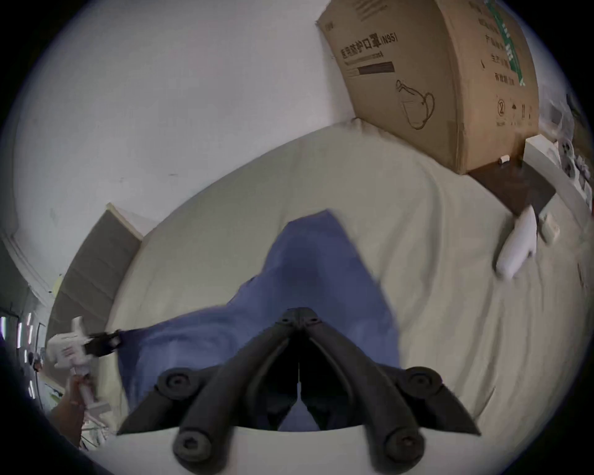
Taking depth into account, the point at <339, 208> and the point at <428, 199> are 16 cm apart.
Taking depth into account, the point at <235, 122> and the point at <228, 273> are 66 cm apart.
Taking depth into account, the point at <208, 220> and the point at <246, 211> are 17 cm apart.
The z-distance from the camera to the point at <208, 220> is 51 cm.
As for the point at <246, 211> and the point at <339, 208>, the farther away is the point at <246, 211>.
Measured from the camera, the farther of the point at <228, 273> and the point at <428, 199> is the point at <228, 273>.
